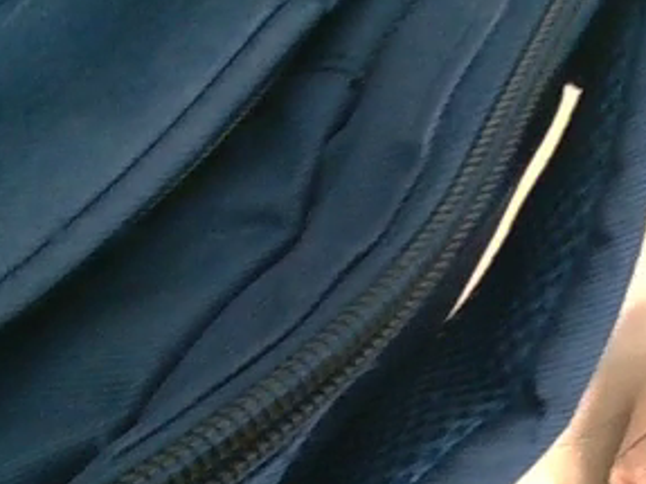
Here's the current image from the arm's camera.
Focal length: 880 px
Query: What's the range from the camera to the spot at (534, 323)? Answer in a sentence.
Result: That's 137 mm.
Query: How far does the camera sit from the spot at (554, 156)? Tell me briefly.
Result: Approximately 158 mm.
Query: Estimate the distance from the camera to the spot at (545, 278). Answer in a sentence.
Result: It's roughly 142 mm from the lens.
Query: the spot at (169, 478) vs the spot at (356, 210), which is further away
Tell me briefly.
Result: the spot at (356, 210)
Query: What distance separates the spot at (354, 115) from the camera? Answer in a sentence.
Result: The spot at (354, 115) sits about 128 mm away.
Query: What depth does the camera see the spot at (34, 190) at? Answer in a sentence.
Result: The spot at (34, 190) sits about 114 mm away.
